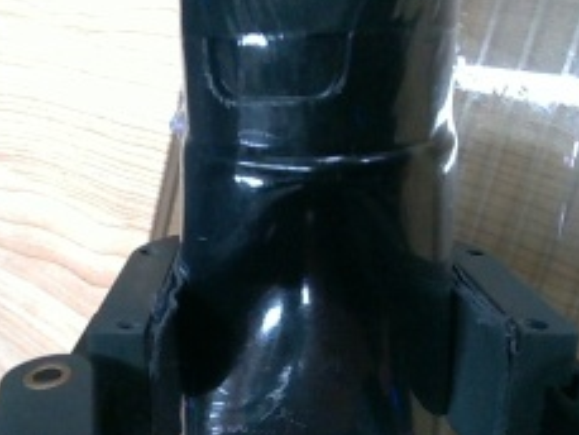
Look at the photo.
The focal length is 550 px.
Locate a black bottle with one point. (314, 259)
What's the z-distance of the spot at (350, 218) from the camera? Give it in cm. 7.3
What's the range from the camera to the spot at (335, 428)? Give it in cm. 7.6
